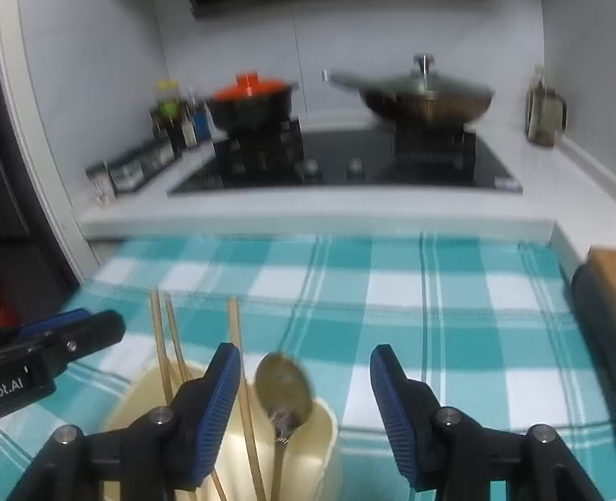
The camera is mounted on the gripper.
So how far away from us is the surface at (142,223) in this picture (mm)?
648 mm.
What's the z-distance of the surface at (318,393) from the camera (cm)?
33.4 cm.
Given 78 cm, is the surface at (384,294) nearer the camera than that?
Yep.
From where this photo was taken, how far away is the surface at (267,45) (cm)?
90.5 cm.
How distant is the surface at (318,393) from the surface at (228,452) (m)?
0.114 m.
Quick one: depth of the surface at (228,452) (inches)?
11.1 in.
